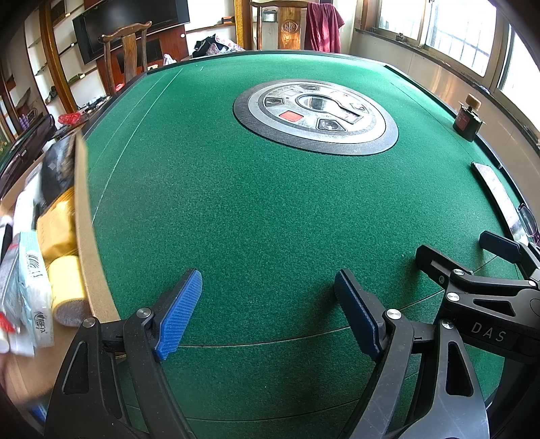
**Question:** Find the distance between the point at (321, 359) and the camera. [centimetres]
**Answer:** 9.2 cm

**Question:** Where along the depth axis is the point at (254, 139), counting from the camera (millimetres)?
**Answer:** 190 mm

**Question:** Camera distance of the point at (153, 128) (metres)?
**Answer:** 0.212 m

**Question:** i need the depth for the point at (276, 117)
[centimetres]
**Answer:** 21.3 cm

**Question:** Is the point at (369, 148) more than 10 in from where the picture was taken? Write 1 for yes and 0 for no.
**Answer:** 0

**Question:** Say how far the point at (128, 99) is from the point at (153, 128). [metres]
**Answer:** 0.194 m

